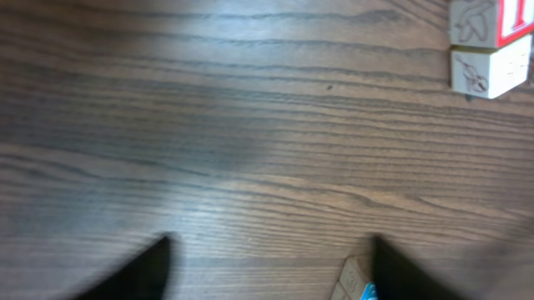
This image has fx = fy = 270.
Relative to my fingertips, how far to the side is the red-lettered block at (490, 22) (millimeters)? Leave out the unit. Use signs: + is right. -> +126
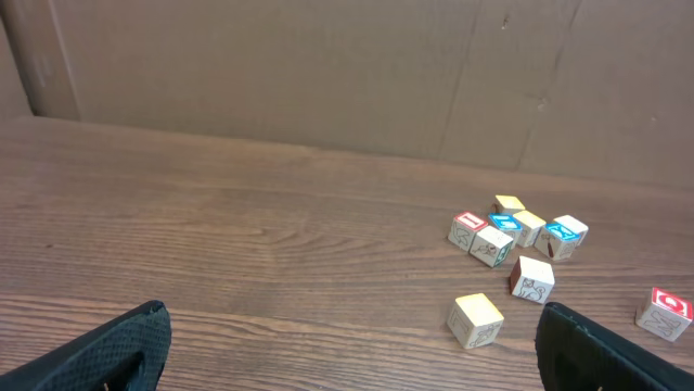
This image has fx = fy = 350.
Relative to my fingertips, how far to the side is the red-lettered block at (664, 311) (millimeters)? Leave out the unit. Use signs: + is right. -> +285
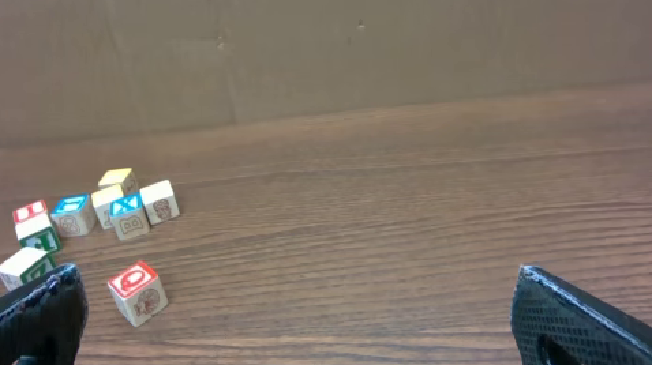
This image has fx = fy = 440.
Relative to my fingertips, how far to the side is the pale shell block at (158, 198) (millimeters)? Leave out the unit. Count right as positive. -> -140
